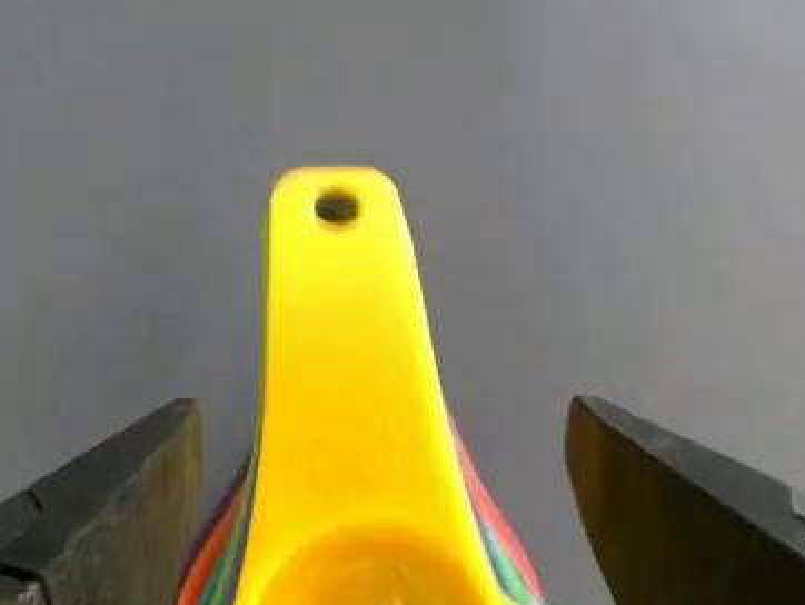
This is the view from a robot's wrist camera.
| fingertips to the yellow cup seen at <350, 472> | 2 cm. |
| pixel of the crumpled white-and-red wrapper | Crumpled white-and-red wrapper not visible. |
